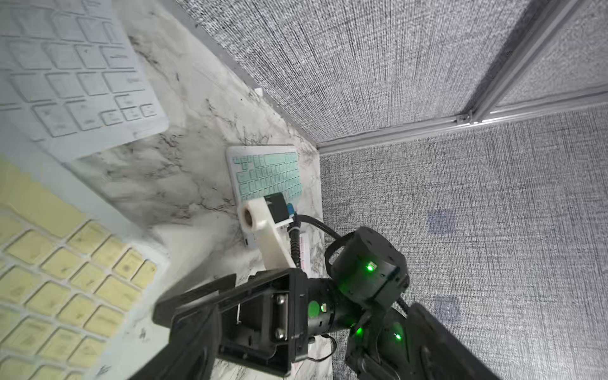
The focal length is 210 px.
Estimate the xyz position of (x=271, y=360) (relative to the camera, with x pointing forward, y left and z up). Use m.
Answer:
(0.082, 0.015, -0.060)

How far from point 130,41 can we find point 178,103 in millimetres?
57

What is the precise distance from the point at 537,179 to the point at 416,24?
0.53 m

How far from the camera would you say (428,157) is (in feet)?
2.16

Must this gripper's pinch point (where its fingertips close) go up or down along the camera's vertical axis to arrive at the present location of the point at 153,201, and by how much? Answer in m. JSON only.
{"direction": "up", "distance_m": 0.044}

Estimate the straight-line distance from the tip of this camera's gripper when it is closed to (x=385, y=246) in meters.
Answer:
0.14

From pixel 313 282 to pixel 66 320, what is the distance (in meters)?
0.18

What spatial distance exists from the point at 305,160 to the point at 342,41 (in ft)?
0.93

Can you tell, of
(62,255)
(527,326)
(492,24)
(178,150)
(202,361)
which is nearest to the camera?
(202,361)

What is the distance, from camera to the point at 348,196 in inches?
28.76

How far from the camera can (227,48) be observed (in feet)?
1.11

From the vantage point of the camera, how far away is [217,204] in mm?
271

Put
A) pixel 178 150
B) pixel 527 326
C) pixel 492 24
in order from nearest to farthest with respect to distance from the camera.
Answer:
1. pixel 178 150
2. pixel 492 24
3. pixel 527 326

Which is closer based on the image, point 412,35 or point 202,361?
point 202,361

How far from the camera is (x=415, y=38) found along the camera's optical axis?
36.0 cm

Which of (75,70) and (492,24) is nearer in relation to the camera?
(75,70)

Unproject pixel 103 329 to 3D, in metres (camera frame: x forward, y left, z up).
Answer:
(0.156, 0.153, -0.093)

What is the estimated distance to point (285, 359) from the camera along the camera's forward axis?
0.15 metres

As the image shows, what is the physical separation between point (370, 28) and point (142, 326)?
45.2 centimetres

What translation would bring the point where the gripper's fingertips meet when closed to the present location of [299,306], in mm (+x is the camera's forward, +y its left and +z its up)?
(70, 9, -32)

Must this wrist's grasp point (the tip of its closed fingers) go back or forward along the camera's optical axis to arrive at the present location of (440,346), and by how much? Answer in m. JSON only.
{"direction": "back", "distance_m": 0.021}

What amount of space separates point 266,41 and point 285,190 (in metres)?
0.25

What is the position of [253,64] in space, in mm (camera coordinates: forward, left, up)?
(380, 103, 216)

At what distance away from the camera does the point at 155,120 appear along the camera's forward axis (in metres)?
0.20

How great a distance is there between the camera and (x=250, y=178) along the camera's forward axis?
33.3 cm

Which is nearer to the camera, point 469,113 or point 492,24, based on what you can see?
point 492,24

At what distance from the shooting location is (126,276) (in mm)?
172
